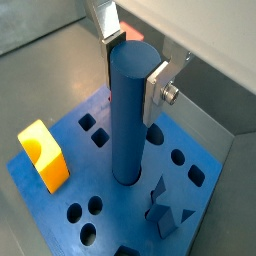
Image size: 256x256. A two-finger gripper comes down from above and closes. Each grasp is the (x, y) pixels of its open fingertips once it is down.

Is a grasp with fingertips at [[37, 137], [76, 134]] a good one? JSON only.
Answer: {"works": false, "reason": "slips"}

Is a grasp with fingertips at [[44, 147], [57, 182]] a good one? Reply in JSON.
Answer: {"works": false, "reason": "finger_hits_object"}

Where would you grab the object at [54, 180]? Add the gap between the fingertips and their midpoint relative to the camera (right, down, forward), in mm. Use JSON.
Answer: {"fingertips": [[34, 168], [62, 146]], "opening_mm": 38, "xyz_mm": [-100, 29, 203]}

